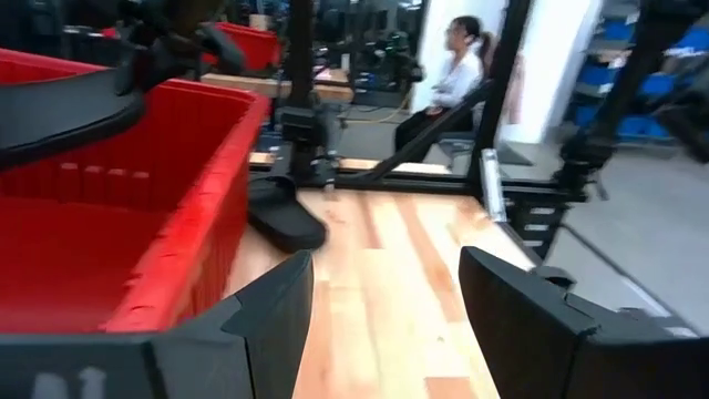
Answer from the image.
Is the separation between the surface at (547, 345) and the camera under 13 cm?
yes
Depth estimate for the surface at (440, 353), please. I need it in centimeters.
39.3 cm
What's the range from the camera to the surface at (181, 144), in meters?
0.521 m
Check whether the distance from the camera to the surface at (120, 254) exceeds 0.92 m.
no
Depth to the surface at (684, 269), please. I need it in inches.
98.9 in
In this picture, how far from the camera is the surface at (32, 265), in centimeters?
42.2 cm
